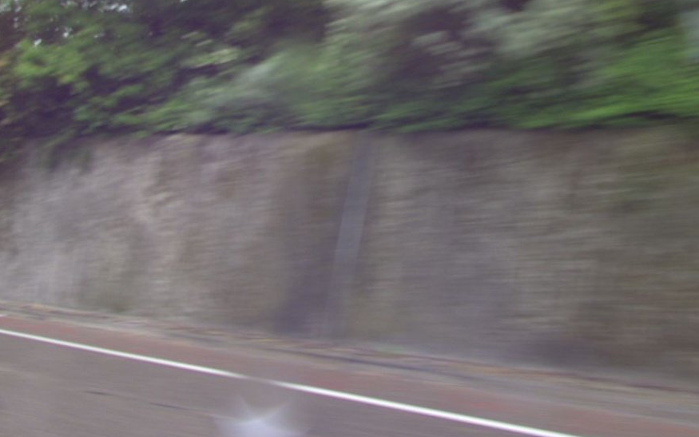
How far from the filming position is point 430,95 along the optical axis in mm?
8861

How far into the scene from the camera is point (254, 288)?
374 inches

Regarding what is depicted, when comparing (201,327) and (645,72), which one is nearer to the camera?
(645,72)

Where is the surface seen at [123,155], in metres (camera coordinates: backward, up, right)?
(-11.81, 0.94, -3.45)

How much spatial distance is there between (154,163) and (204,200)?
132cm

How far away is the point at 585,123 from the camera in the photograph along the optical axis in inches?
299

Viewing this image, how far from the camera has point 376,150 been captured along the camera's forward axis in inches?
351

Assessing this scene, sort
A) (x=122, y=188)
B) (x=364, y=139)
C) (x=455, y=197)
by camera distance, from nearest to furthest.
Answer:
(x=455, y=197) → (x=364, y=139) → (x=122, y=188)

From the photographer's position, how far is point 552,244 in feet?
24.6

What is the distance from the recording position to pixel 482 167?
8134 millimetres

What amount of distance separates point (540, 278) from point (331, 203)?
2615 millimetres

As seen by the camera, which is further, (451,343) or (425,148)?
(425,148)

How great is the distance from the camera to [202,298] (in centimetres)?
998

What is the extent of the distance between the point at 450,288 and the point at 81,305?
6.10m

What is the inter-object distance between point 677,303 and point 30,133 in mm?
11413

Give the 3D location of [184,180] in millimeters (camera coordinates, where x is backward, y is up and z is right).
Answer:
(-10794, 508, -2274)

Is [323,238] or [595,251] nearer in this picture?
[595,251]

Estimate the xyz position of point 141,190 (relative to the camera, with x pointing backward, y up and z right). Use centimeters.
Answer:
(-1134, 39, -304)

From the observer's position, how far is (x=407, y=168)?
864 cm

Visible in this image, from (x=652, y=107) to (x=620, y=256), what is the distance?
1.30m

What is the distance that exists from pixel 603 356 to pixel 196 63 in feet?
23.1

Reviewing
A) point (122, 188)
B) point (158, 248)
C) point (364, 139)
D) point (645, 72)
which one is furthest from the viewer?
point (122, 188)

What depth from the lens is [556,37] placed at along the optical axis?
24.3ft
